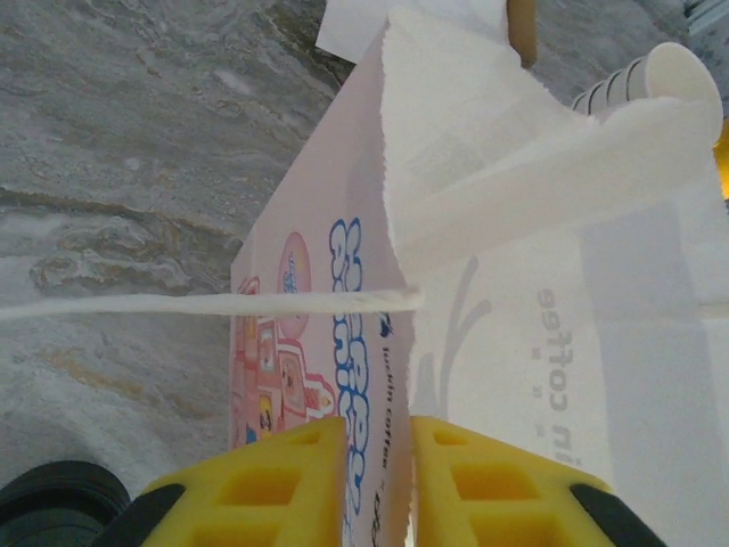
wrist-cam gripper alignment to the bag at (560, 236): right 6.2 centimetres; up 1.9 centimetres
